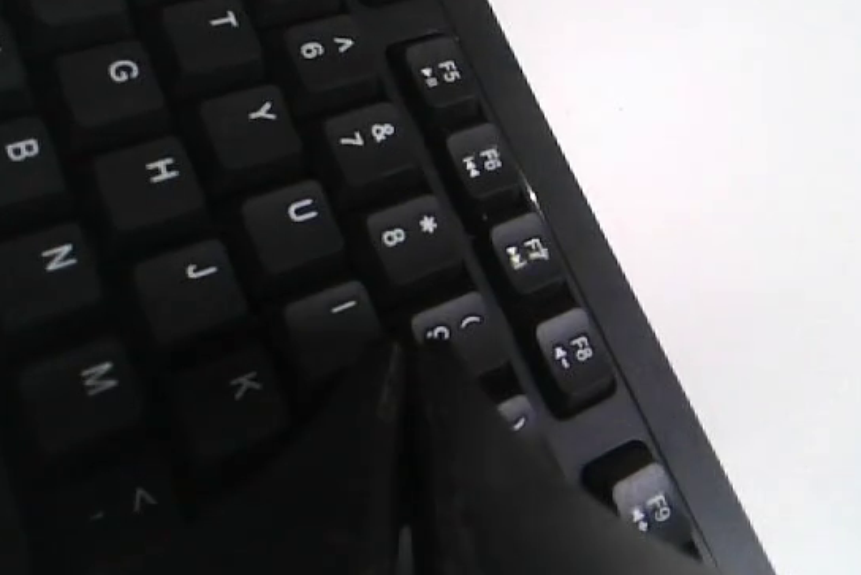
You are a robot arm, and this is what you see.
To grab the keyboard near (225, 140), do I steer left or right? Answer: Left
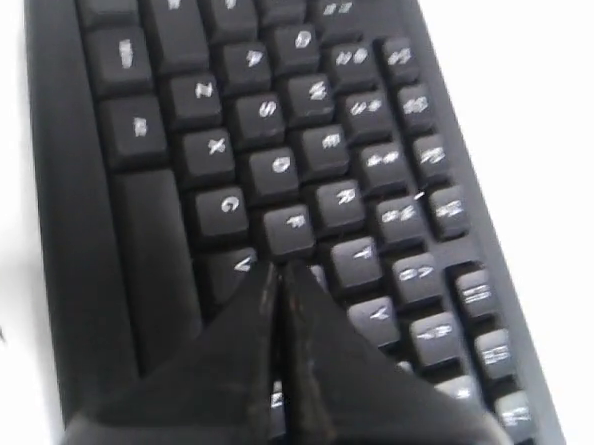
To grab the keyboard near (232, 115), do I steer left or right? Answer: Left
